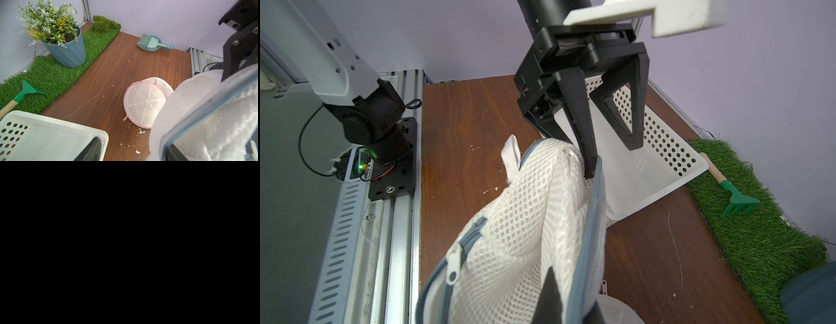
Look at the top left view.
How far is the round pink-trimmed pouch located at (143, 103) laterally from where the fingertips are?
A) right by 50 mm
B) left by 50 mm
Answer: A)
